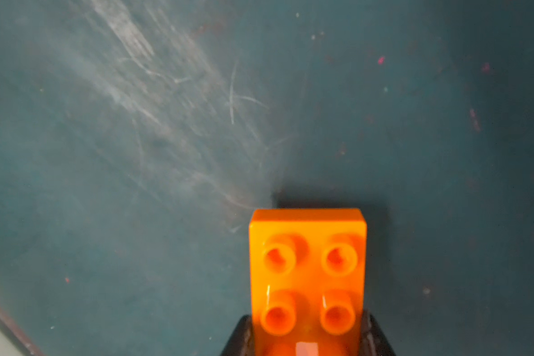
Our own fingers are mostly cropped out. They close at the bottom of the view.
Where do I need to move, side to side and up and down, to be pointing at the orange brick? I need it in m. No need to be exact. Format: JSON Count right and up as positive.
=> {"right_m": 0.00, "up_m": 0.04}
